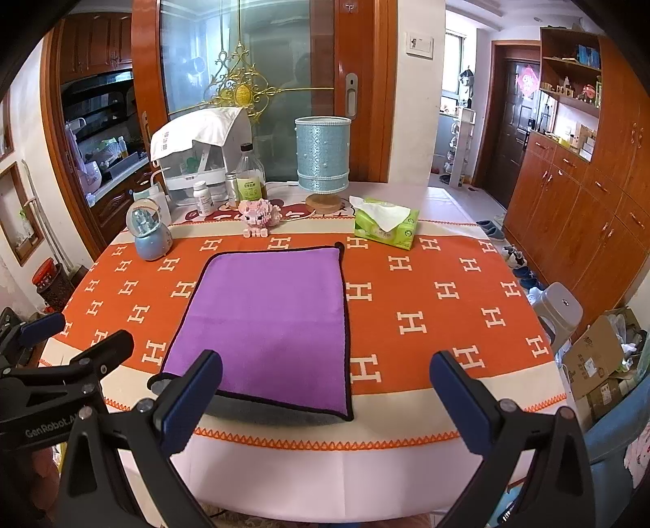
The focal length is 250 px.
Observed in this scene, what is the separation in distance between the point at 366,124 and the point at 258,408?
31.95 inches

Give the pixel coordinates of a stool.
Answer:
(558, 311)

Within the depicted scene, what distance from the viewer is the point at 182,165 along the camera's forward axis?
64.8 centimetres

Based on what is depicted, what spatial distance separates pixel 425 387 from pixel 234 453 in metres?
0.27

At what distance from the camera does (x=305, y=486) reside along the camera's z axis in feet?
0.71

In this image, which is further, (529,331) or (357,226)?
(357,226)

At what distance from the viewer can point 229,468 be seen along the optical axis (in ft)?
0.74

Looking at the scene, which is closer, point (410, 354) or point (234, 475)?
point (234, 475)

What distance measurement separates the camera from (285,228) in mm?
595

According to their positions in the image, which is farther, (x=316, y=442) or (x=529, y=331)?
(x=529, y=331)

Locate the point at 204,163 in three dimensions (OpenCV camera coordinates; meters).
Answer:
(-0.363, -0.349, 0.624)

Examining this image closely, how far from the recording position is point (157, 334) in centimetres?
36.7

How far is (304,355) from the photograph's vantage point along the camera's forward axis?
1.142 ft

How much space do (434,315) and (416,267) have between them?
12.7 cm

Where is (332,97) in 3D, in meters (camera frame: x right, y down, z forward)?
(0.023, -0.581, 0.641)

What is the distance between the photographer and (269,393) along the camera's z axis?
0.30m

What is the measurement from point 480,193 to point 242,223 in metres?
3.15

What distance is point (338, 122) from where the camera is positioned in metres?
0.48
